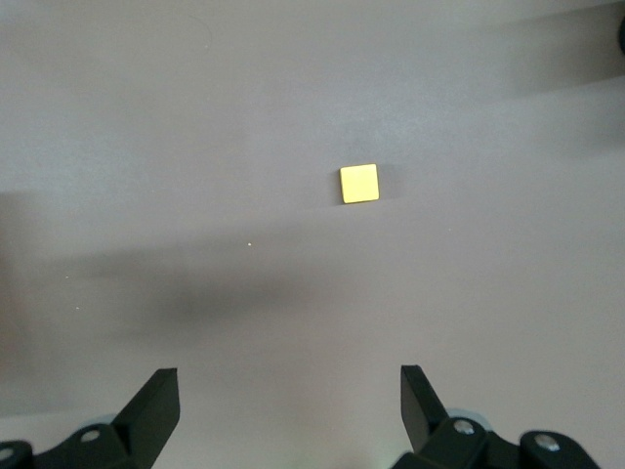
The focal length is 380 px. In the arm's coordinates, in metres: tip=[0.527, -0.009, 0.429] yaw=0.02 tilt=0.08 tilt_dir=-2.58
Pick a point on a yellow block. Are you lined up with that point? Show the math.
Yellow block: pixel (358, 180)
Where the gripper would land: (323, 231)
Offset right in the picture ≈ 0.053 m
Offset up in the picture ≈ 0.078 m
Picture right, in the arm's axes = (cos(yaw), sin(yaw)) = (cos(0.02), sin(0.02)) = (1.000, 0.020)
Picture up, in the arm's axes = (-sin(yaw), cos(yaw)) = (-0.020, 1.000)
Move = offset right × picture right + offset up × picture up = 0.053 × (1.000, 0.020) + 0.078 × (-0.020, 1.000) = (0.051, 0.079) m
New position = tip + move = (0.527, -0.009) + (0.051, 0.079) = (0.578, 0.070) m
Distance to move = √(0.051² + 0.079²) = 0.094 m
Lined up (within 0.02 m)? 0.094 ≥ 0.02, so no
